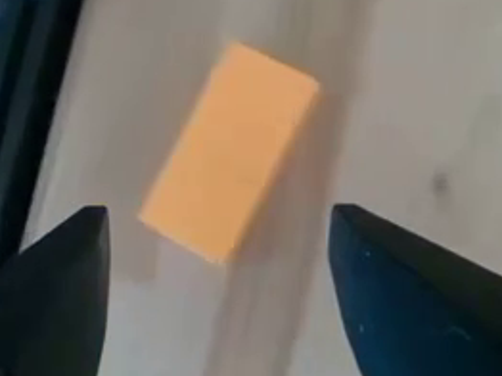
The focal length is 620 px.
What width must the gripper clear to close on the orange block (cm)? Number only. 3.2
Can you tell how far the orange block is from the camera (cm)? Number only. 18.9
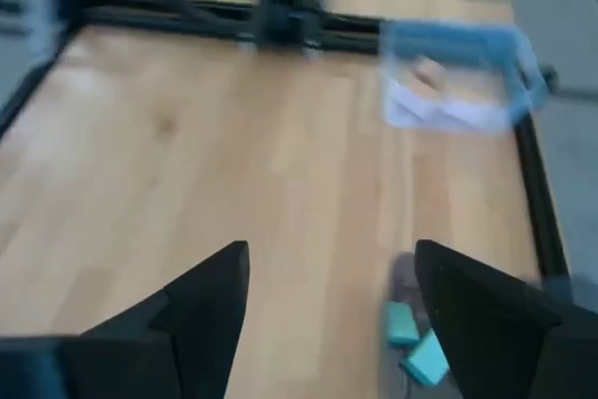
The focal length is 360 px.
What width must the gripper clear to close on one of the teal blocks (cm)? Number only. 2.8
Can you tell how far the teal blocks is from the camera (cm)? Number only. 33.1
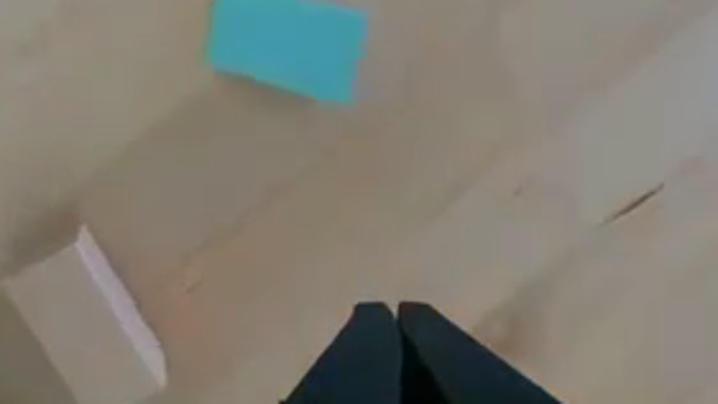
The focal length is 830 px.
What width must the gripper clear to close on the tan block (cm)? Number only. 3.6
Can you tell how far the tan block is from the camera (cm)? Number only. 28.5
